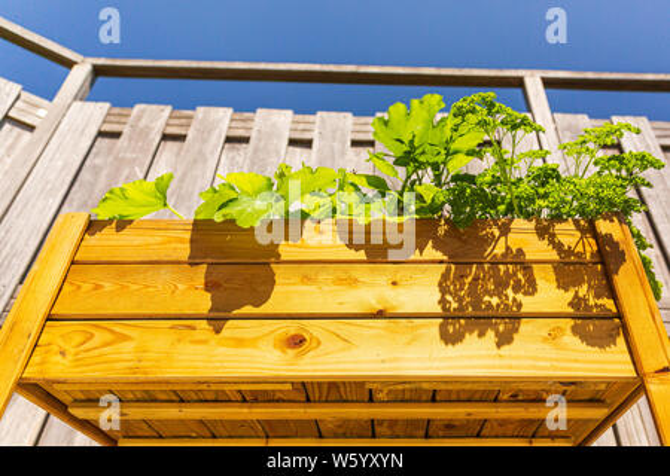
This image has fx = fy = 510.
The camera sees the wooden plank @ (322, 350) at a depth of 61.9 cm.
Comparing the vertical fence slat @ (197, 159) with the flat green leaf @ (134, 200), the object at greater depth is the vertical fence slat.
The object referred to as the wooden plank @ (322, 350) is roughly 70.8 cm long.
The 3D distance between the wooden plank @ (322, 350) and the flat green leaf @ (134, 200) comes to 39.4 cm.
